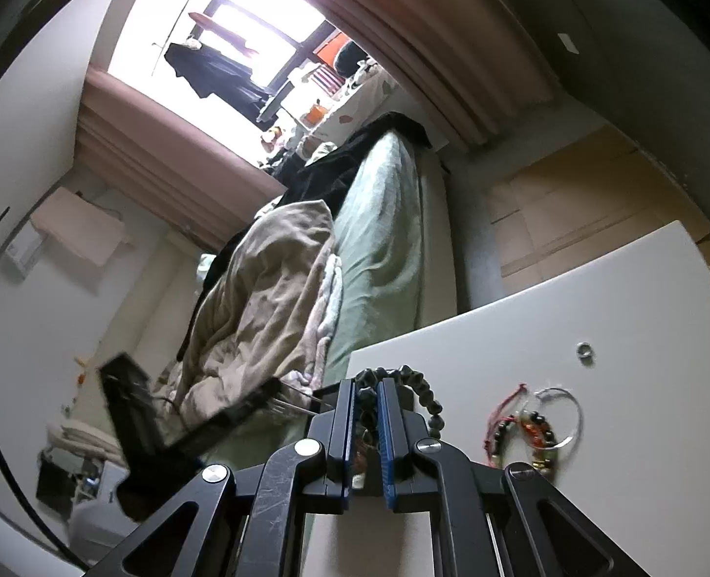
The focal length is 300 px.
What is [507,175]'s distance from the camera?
108.3cm

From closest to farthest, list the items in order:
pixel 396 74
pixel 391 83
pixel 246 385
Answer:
pixel 246 385 < pixel 396 74 < pixel 391 83

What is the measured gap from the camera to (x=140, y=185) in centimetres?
180.6

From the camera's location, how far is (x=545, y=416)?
18.1cm

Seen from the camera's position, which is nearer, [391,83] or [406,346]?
[406,346]

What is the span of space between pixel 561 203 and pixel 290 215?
0.845m

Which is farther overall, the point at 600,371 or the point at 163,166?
the point at 163,166

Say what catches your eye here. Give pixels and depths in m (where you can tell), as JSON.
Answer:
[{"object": "red cord", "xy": [502, 406]}, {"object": "bead bracelet", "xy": [541, 431]}, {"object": "desk", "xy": [604, 294], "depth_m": 0.189}, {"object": "crumpled blanket", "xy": [262, 294], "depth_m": 0.656}, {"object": "wire hoop", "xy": [563, 411]}, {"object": "bed", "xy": [384, 250], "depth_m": 0.644}]

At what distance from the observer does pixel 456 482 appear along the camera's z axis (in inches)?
2.26

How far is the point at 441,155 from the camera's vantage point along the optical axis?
1.499m

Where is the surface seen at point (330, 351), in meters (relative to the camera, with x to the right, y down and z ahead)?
(-0.041, 0.104, 0.488)

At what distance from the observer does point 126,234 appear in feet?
6.045

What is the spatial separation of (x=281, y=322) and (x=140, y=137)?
6.463 ft

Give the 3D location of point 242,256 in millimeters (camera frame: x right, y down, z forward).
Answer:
(-291, -86, 743)

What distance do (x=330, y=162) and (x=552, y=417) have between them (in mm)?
1131

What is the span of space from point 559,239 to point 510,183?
41.7cm

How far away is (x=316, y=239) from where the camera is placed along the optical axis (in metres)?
0.713

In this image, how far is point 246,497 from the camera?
5.9 centimetres
